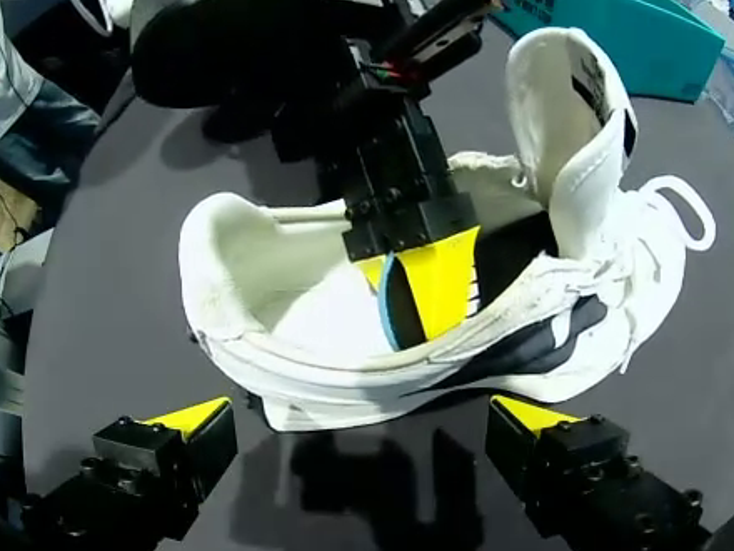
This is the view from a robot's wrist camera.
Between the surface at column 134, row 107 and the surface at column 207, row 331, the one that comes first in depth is the surface at column 207, row 331.
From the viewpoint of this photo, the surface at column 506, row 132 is 0.284 m away.
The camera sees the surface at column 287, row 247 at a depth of 0.151 m.
